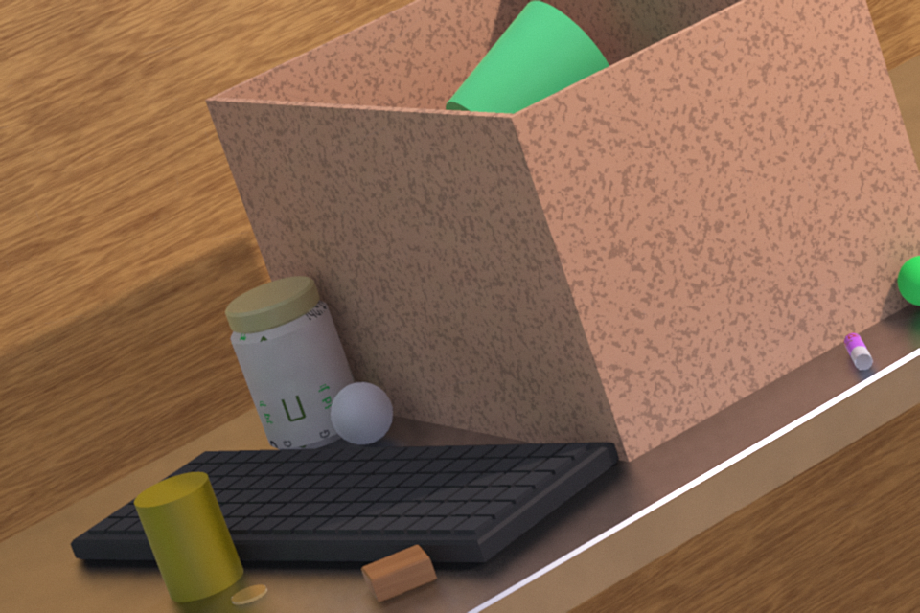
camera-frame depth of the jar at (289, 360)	2.35 m
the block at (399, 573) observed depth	2.07 m
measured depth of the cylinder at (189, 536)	2.17 m
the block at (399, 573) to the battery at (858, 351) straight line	0.31 m
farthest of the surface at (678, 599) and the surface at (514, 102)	the surface at (678, 599)
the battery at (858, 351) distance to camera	2.17 m
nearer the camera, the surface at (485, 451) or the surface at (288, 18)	the surface at (485, 451)
